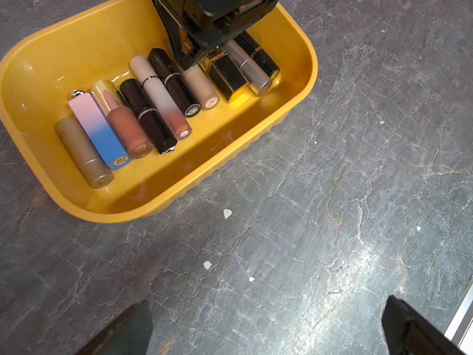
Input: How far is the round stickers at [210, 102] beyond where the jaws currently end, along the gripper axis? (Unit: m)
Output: 0.200m
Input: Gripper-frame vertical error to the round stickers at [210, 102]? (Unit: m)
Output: up by 0.035m
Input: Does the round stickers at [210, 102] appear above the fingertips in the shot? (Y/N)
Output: Y
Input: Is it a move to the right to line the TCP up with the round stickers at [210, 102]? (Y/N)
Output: N
